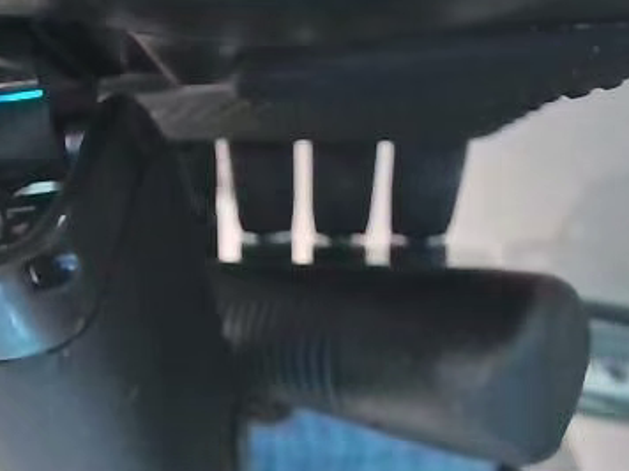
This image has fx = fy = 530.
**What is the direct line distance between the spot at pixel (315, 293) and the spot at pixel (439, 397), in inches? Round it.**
Straight line: 1 in.

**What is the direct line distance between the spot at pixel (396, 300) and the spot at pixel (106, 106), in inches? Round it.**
Straight line: 2 in.

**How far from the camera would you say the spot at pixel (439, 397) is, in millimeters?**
Approximately 84 mm.

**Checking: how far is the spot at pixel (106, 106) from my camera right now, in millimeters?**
Roughly 65 mm from the viewpoint.

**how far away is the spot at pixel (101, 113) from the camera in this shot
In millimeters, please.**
It's 64 mm away.

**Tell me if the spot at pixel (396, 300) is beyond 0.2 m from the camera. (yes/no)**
No

